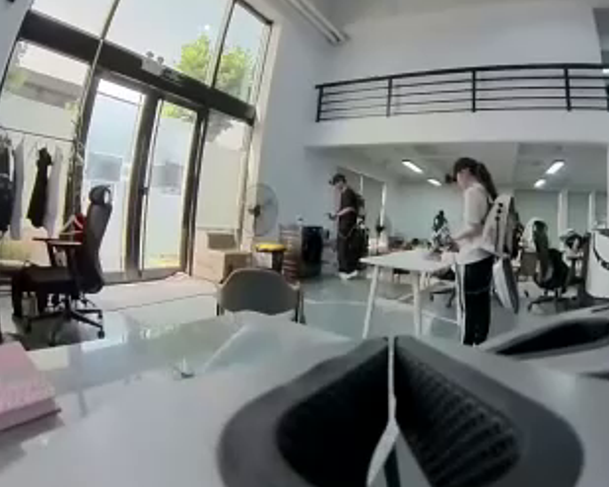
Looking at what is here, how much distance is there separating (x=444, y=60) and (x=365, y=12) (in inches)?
72.67

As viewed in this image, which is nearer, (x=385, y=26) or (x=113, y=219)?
(x=113, y=219)

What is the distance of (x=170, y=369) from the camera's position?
645mm

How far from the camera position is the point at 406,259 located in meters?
2.325

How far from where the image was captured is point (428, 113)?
4.092 m

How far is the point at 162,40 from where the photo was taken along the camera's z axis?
3248 millimetres

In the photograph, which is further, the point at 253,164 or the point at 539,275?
the point at 253,164

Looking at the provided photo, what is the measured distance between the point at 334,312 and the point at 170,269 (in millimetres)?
2256

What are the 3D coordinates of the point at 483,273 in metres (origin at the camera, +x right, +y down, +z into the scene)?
(1.265, 0.254, 1.883)

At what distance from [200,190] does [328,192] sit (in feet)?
8.146

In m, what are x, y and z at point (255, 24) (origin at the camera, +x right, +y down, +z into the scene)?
(-1.011, -3.535, 4.216)

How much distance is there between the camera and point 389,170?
18.324 ft

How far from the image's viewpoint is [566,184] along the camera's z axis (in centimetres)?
407.8

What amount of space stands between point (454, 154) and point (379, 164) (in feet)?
5.177

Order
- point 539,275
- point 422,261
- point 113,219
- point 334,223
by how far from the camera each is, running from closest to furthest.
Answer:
1. point 422,261
2. point 539,275
3. point 113,219
4. point 334,223

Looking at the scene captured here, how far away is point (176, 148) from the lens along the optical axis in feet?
12.598

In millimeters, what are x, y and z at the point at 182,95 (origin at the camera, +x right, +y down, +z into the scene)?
(-1700, -1865, 3656)

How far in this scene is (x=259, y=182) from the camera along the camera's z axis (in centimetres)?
452.3

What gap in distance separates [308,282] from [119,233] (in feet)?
8.495

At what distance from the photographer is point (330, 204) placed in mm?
5729

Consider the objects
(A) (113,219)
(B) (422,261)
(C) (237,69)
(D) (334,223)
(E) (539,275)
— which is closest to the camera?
(B) (422,261)

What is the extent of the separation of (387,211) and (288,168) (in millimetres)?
2184
